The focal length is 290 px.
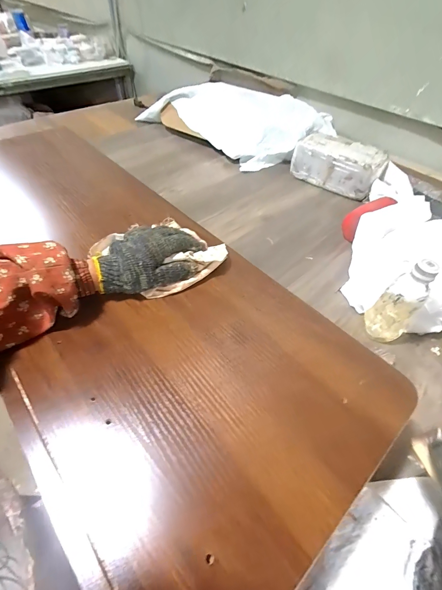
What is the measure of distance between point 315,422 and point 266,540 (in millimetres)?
109

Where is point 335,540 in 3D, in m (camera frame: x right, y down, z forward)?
(0.130, 0.278, 0.333)

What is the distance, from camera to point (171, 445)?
0.924 feet

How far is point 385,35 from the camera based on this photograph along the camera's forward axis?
0.90 m

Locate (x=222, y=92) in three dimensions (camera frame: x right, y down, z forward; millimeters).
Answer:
(4, -683, 989)

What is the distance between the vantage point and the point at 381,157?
0.75 metres

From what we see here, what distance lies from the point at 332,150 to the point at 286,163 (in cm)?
17.3

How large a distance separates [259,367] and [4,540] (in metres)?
0.26

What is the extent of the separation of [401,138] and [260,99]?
1.613 feet

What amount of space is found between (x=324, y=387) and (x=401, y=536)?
0.646ft

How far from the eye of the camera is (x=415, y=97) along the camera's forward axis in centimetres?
85.7

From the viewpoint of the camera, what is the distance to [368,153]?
75.3cm

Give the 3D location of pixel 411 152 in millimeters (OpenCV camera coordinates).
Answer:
(633, -473, 976)

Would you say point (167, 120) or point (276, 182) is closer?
point (276, 182)

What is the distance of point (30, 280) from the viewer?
0.31 meters

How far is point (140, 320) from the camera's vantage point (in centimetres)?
37.5

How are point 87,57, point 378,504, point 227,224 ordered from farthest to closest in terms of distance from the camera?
point 87,57 > point 227,224 > point 378,504

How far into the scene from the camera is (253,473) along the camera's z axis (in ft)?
0.89

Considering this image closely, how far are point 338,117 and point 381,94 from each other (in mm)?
171

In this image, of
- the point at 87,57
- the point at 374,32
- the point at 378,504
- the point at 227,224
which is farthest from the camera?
the point at 87,57

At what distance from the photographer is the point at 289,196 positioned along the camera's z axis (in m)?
0.80

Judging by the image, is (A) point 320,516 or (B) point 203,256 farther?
(B) point 203,256
